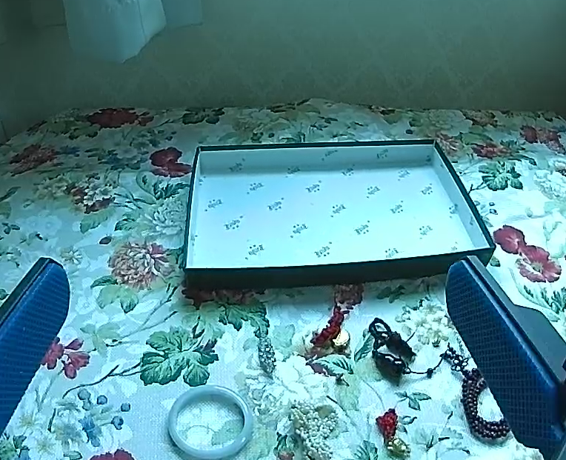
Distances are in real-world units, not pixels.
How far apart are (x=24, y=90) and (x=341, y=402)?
31.15 inches

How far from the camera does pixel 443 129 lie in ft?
2.374

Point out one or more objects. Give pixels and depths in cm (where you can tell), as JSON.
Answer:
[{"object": "black pendant", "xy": [389, 350], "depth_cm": 41.7}, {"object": "empty shallow tray", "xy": [337, 267], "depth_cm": 44.8}, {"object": "dark red bead bracelet", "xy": [481, 406]}, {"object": "small red charm", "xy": [389, 430], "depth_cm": 35.4}, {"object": "floral cloth", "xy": [37, 206], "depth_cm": 53.7}, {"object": "pale jade bangle", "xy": [211, 421]}]

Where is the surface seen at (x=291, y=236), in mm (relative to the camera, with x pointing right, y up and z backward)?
(10, -8, -521)

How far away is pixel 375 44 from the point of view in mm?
753

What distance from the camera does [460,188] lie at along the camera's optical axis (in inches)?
21.37

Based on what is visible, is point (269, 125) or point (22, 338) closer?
point (22, 338)

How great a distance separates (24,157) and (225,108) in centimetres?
35.1

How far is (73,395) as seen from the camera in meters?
0.365

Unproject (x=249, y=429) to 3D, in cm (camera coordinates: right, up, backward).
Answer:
(-2.5, -16.7, -35.4)

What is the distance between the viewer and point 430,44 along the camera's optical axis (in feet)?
2.482

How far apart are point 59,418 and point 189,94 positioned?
0.613 metres

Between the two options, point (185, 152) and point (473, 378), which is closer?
point (473, 378)

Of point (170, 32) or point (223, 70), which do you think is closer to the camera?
point (170, 32)

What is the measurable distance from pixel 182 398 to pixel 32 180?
39.4cm

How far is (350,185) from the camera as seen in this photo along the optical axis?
1.930 feet

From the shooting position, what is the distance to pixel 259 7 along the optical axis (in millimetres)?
695

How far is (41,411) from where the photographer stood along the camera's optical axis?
0.347 metres
